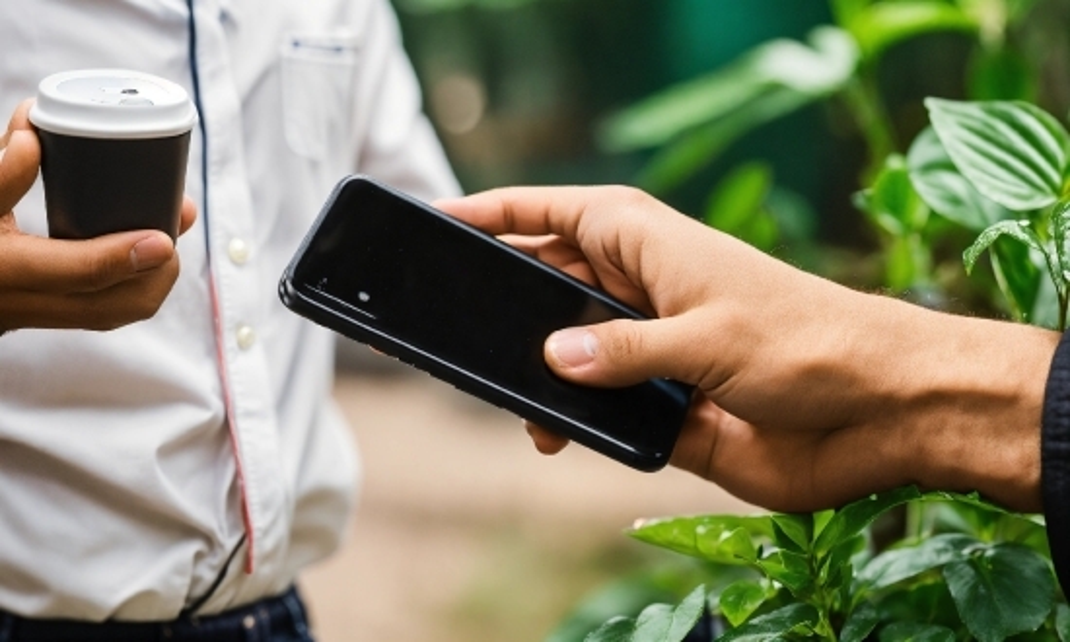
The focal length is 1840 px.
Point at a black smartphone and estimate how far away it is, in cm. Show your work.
Position in the image: (473, 318)
Edges: (314, 224), (676, 434)
Size in pixels = √((676 - 314)² + (434 - 224)²) = 419 px
Physical size ≈ 14.7 cm
Distance from the camera = focal length · physical size / size in pixels = 1840 · 14.7 / 419 = 64.6 cm
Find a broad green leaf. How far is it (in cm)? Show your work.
Position in the image: (736, 90)
Edges: (600, 139), (853, 47)
Size in pixels = √((853 - 600)² + (139 - 47)²) = 269 px
Physical size ≈ 14.9 cm
Distance from the camera = focal length · physical size / size in pixels = 1840 · 14.9 / 269 = 101.9 cm
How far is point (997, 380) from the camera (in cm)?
60.1
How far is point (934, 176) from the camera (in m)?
0.68
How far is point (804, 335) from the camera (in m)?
0.61
